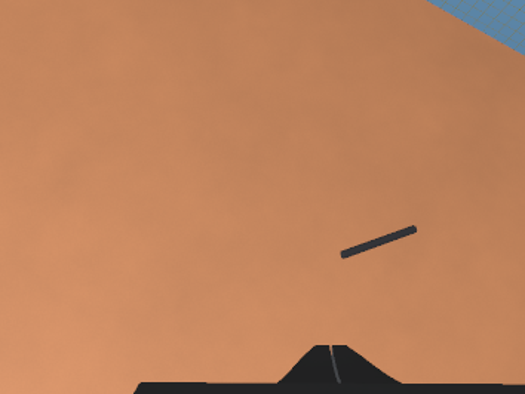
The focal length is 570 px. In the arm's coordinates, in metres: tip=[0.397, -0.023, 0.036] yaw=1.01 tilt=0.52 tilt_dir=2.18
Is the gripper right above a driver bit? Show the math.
Driver bit: at (378, 242)
Where the gripper would land: (264, 367)
Offset right in the image ≈ 0.057 m
Offset up in the image ≈ 0.062 m
Image right, in the arm's axes = (cos(yaw), sin(yaw)) = (cos(1.01), sin(1.01)) = (0.532, 0.847)
Image up, in the arm's axes = (-sin(yaw), cos(yaw)) = (-0.847, 0.532)
Move = offset right × image right + offset up × image up = 0.057 × (0.532, 0.847) + 0.062 × (-0.847, 0.532) = (-0.022, 0.081) m
Goal = tip + move = (0.397, -0.023) + (-0.022, 0.081) = (0.375, 0.058) m
Distance to move = √((-0.022)² + 0.081²) = 0.084 m
Lined up (within 0.02 m)? 0.084 ≥ 0.02, so no
